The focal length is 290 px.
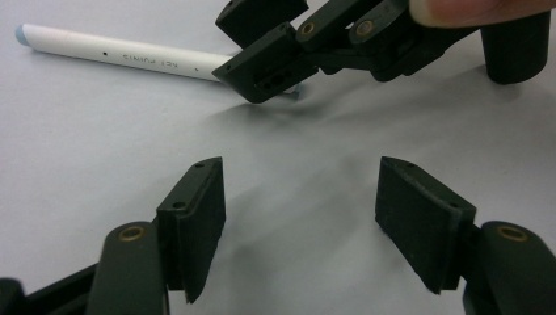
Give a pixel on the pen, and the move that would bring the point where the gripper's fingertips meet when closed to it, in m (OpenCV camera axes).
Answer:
(125,54), offset (-0.086, -0.059, 0.028)

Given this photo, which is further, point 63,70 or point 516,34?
point 63,70

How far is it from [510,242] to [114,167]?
0.448 feet

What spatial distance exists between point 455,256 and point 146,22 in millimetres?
184

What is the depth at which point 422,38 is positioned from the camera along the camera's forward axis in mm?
80

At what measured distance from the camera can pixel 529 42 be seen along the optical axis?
12.7 cm

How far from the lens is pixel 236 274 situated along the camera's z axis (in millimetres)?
106

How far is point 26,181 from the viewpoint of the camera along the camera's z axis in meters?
0.119

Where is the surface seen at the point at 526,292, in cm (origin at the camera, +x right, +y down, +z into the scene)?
(4.1, 2.2, 4.7)

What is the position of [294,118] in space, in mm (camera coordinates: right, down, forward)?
(8, -19, 138)

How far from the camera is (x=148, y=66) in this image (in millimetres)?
142

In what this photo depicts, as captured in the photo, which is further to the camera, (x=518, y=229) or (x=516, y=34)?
(x=516, y=34)

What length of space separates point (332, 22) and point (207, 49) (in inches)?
3.46

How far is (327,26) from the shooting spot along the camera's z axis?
91 millimetres

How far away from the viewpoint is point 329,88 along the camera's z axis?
14.7 cm

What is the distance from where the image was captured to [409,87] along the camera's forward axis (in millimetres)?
149

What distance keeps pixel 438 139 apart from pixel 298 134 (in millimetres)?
67

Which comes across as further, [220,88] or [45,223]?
[220,88]
